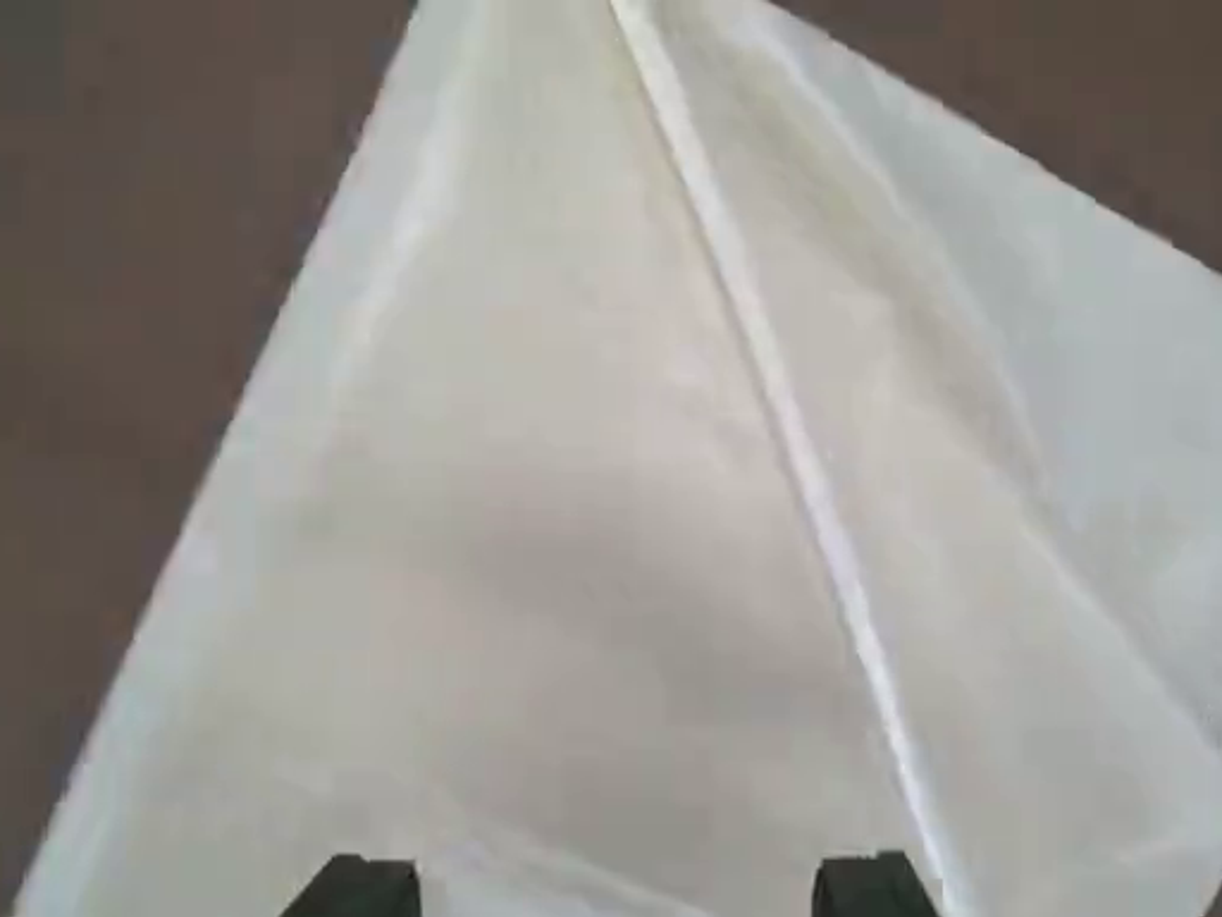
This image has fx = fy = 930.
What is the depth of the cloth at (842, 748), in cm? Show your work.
Actual size ≈ 47.0 cm
Endpoints: (214, 466), (1202, 911)
Apparent size = sqrt((1202 - 214)^2 + (911 - 466)^2) = 1084 px
Depth = focal length * actual size / apparent size = 930 * 47.0 / 1084 = 40.3 cm
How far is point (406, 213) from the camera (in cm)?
35.0
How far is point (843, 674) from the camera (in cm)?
39.0
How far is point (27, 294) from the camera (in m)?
0.35
